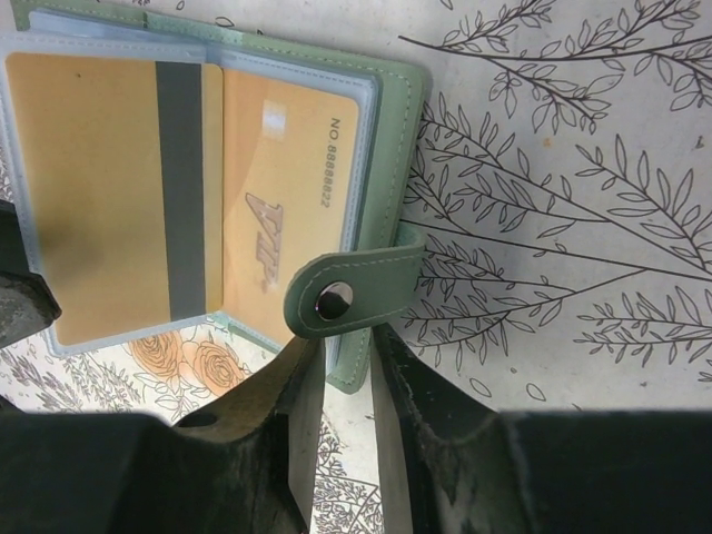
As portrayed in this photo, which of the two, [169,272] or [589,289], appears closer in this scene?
[589,289]

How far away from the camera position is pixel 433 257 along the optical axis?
13.7cm

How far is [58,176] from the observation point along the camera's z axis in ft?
0.405

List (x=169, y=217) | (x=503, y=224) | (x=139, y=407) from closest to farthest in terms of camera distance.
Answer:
(x=503, y=224) → (x=169, y=217) → (x=139, y=407)

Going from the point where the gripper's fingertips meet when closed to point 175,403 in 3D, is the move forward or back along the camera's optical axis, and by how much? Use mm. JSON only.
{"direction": "forward", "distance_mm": 74}

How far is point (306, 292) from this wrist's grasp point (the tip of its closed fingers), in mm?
49

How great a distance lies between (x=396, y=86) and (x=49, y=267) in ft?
0.346

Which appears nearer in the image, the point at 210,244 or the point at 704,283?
the point at 704,283

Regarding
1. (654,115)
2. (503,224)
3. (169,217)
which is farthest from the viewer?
(169,217)

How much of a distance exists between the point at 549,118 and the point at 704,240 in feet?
0.140

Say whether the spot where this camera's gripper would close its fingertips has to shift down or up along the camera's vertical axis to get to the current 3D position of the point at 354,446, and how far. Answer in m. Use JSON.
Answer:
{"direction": "down", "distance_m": 0.045}

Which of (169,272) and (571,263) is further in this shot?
(169,272)

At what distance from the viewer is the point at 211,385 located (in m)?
0.205

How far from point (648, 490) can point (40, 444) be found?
0.041 metres

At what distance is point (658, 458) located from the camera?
0.032 m

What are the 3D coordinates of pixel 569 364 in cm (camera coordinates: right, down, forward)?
(5.6, 2.6, 12.6)

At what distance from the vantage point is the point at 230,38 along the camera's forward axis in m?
0.146

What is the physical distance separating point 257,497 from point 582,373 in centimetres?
9.9

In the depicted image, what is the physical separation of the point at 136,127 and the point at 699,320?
0.149m

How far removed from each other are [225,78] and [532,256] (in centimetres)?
10.0

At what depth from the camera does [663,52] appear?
98 mm

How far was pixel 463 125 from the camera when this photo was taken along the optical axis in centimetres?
12.2

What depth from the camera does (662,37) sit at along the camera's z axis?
98 millimetres

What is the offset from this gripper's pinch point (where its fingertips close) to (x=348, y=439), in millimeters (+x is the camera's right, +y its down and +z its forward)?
(0, 43, 25)

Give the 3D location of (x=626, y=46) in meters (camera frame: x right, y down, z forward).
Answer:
(0.057, -0.046, 0.101)

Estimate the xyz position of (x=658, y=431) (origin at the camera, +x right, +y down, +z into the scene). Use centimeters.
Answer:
(2.1, 1.1, 3.3)

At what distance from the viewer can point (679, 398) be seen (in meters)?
0.115
